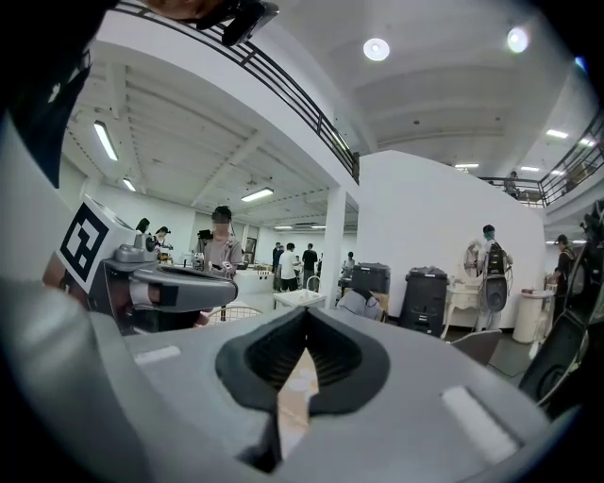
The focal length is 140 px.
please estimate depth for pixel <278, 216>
5.4 m
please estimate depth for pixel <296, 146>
1.5 m
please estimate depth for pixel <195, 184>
3.1 m
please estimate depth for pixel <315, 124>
2.1 m
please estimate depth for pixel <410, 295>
1.6 m
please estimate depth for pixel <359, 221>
3.0 m
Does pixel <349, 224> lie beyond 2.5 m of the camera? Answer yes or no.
yes
